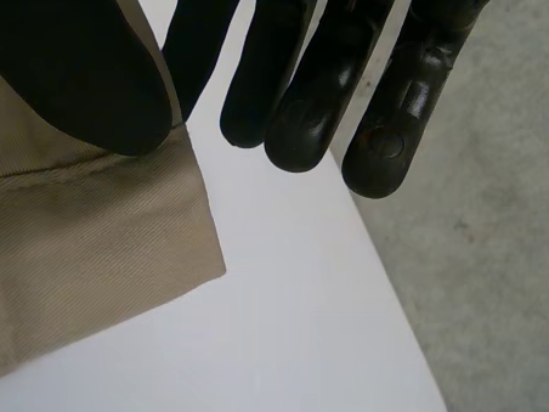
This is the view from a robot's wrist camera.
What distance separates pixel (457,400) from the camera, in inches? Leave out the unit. 25.4
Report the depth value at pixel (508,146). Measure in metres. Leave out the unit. 0.555
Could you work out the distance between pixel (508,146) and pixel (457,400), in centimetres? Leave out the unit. 32.8
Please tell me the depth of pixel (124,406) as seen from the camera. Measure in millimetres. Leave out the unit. 205
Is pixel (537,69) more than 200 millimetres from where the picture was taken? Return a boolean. true
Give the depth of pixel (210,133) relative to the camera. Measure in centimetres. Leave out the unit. 36.3
